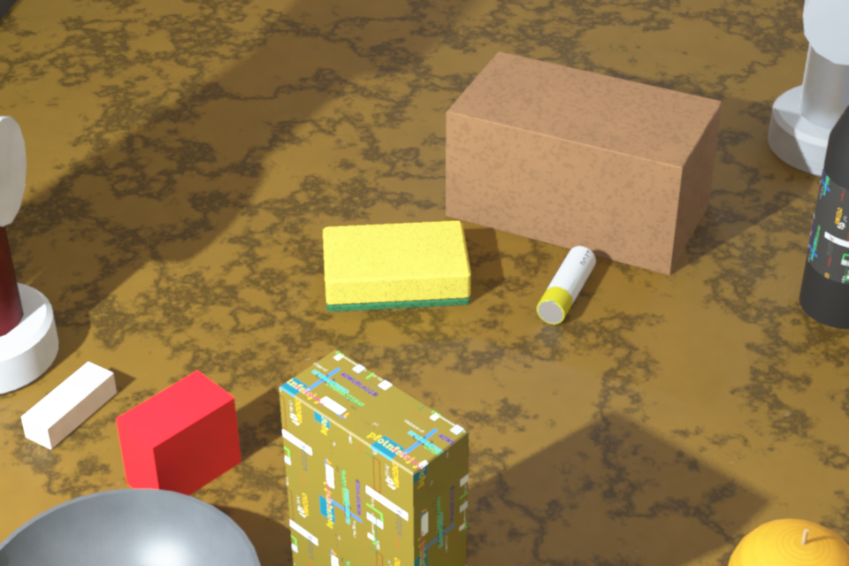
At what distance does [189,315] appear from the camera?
3.635 feet

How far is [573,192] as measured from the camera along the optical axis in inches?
44.75

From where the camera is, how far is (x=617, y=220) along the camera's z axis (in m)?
1.13

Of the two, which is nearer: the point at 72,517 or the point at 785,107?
the point at 72,517

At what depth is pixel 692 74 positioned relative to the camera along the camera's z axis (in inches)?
54.12

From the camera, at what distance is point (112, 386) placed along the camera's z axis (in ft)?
3.40

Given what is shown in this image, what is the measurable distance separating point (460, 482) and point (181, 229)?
1.553 feet

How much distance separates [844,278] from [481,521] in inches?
12.58

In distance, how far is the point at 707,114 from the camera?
114.0cm

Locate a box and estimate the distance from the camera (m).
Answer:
(581, 160), 1.117 m

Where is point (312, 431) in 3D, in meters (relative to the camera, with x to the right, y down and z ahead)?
(-0.058, 0.077, 0.798)

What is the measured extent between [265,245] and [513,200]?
192mm

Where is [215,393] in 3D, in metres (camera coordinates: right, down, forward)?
(-0.130, 0.069, 0.958)

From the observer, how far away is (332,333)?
42.94 inches

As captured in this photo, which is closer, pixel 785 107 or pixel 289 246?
pixel 289 246

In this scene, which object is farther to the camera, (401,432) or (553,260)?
(553,260)

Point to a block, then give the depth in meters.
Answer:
(69, 405), 1.004 meters

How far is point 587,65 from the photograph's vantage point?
4.557 ft

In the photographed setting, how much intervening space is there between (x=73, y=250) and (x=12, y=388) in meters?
0.16
